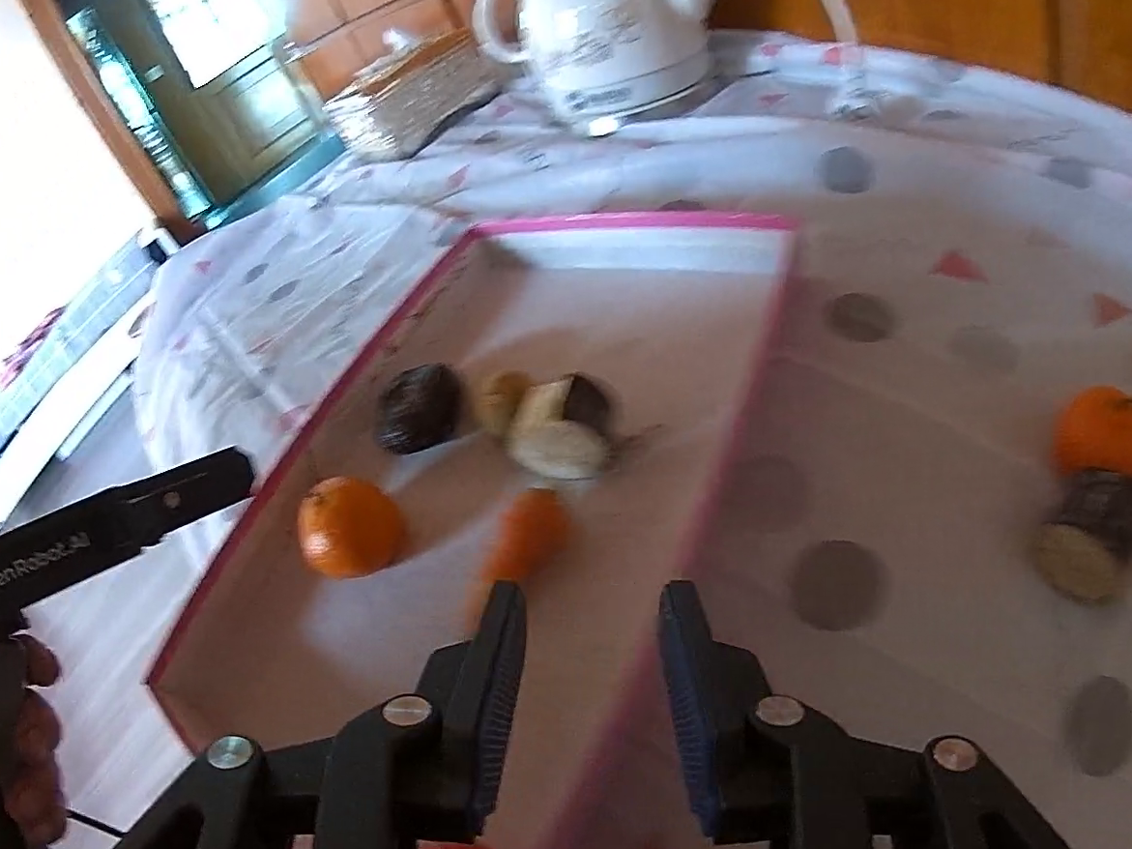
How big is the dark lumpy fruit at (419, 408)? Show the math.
True span ≈ 3.9 cm
Edge pixels: (414, 453), (424, 365)
Span in pixels = √((424 - 414)² + (453 - 365)²) = 89 px
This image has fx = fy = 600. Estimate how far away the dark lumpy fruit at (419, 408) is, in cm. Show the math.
Distance = focal length · true span / span in pixels = 600 · 3.9 / 89 = 26.3 cm
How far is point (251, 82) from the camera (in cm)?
302.1
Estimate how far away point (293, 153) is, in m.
3.360
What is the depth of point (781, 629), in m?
0.165
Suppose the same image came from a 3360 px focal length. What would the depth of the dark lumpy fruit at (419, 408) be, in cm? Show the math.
Distance = focal length · true span / span in pixels = 3360 · 3.9 / 89 = 147.2 cm
